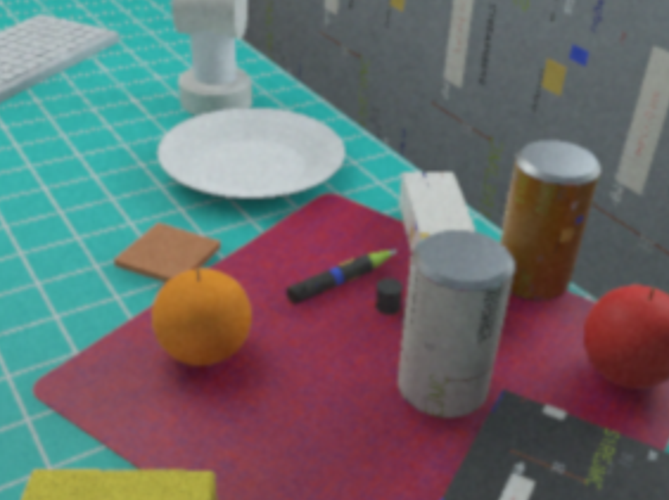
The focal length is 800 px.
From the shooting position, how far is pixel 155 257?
27.45 inches

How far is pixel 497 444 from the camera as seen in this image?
525 mm

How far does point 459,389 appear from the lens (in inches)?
21.28

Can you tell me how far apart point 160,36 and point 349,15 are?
18.55 inches

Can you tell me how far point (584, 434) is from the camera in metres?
0.53

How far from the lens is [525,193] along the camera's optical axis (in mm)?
624

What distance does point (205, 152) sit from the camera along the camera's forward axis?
33.94 inches

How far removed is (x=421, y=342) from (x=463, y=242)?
0.07 metres

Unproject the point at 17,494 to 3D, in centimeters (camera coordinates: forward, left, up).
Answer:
(50.3, 19.7, -15.3)

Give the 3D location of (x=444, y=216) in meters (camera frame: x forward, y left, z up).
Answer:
(0.711, -0.099, 0.029)

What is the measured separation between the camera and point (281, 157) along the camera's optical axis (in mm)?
862

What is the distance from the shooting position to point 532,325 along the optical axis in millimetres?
647

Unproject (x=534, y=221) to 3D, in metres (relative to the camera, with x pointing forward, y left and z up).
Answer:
(0.628, -0.159, 0.022)

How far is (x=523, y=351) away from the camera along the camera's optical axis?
621 millimetres
